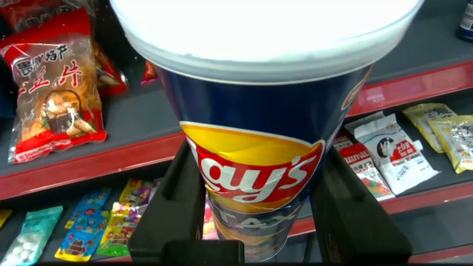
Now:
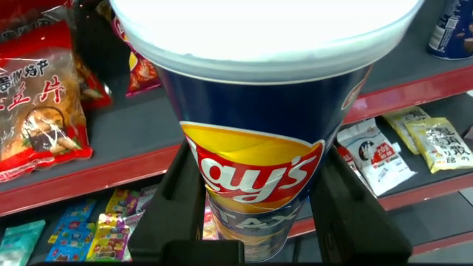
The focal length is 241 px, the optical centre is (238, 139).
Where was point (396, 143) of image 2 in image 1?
[418, 141]
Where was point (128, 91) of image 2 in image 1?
[144, 78]
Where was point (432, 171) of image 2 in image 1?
[457, 171]
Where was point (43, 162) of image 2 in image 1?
[60, 144]
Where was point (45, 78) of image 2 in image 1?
[64, 63]
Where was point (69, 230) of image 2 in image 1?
[84, 217]
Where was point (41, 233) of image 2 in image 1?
[59, 218]
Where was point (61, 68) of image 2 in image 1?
[80, 53]
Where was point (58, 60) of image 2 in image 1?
[77, 46]
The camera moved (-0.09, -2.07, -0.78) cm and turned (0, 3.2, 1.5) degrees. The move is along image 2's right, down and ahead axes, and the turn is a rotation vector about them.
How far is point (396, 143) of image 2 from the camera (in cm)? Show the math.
Match in image 1: (418, 141)
Lens distortion: small
Without the rotation = (418, 141) rotated by (0, -3.2, -1.5) degrees = (398, 137)
Disparity in y = 137 - 143 = -6 px, too small to triangulate
Estimated depth ≈ 73.0 cm
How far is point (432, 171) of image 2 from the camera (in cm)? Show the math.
Match in image 1: (457, 171)
Lens distortion: small
Without the rotation = (457, 171) rotated by (0, -3.2, -1.5) degrees = (434, 164)
Disparity in y = 164 - 171 = -7 px, too small to triangulate
Estimated depth ≈ 68.8 cm
